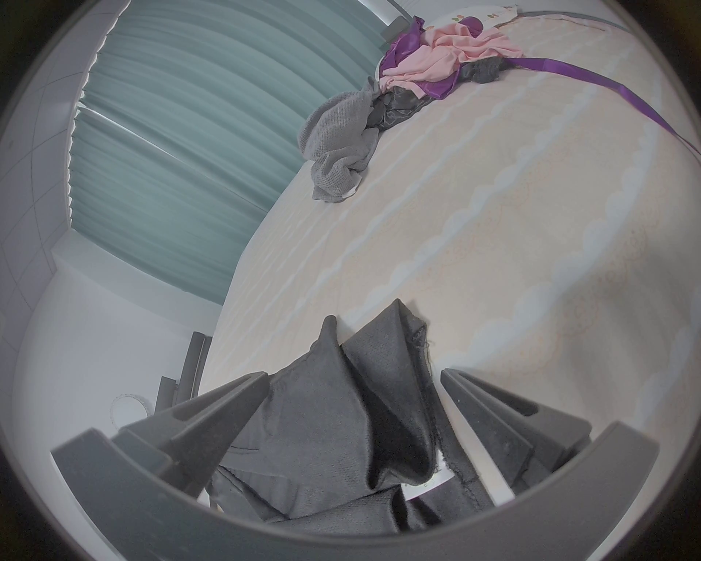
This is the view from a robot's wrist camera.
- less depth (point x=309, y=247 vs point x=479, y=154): point x=479, y=154
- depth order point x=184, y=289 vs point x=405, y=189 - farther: point x=184, y=289
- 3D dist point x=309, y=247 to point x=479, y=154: 26.1 cm
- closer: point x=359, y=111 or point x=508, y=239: point x=508, y=239
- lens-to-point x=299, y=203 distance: 52.3 cm
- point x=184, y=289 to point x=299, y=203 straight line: 251.0 cm
